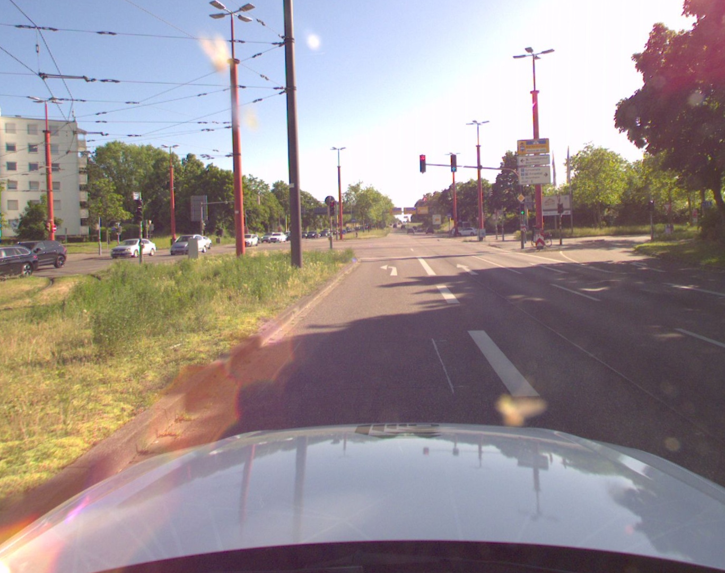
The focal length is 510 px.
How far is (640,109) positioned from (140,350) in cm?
2322

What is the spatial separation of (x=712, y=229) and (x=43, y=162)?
1788 inches

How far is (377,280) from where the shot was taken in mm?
15213

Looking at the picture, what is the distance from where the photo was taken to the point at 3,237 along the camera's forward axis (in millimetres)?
76429

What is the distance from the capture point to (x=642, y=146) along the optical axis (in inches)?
987

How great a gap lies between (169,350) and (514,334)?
4558 millimetres

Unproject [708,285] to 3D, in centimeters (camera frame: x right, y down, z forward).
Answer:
(861, -3, 1237)

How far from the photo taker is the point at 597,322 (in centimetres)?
797

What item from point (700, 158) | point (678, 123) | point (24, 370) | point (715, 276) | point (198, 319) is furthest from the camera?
point (700, 158)

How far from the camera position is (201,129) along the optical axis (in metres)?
25.2

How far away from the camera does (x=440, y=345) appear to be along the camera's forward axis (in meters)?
6.78

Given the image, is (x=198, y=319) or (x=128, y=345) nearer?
(x=128, y=345)

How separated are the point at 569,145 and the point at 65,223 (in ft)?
238

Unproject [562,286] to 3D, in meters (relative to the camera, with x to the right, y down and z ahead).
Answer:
(5.08, -0.03, 12.79)

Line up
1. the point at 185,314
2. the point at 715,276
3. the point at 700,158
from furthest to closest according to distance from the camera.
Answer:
the point at 700,158 > the point at 715,276 > the point at 185,314

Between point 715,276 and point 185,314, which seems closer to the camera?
point 185,314

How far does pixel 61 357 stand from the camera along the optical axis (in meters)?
5.94

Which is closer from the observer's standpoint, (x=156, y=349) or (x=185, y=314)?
(x=156, y=349)

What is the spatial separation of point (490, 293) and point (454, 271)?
20.1 ft

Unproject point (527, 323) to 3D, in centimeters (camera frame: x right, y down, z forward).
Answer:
(262, 56, 811)

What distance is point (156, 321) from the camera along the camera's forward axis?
7.03 metres

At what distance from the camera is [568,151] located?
55.0m

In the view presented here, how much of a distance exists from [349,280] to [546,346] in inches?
364
